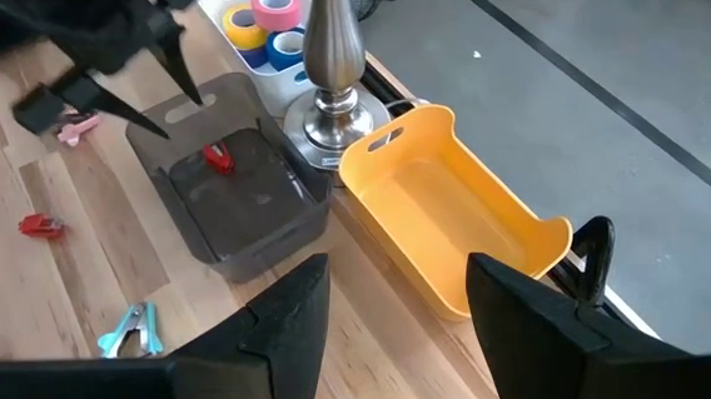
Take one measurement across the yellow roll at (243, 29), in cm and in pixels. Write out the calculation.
Physical size ≈ 6.5 cm
Edge pixels: (229, 8), (256, 47)
Size in the image = √((256 - 229)² + (47 - 8)²) = 47 px
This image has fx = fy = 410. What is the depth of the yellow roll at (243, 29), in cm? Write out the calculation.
Distance = focal length · physical size / size in the image = 410 · 6.5 / 47 = 56.7 cm
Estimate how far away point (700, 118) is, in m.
1.708
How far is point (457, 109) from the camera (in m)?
1.684
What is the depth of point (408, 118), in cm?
42.4
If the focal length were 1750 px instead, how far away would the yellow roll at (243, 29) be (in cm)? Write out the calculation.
Distance = focal length · physical size / size in the image = 1750 · 6.5 / 47 = 242.0 cm
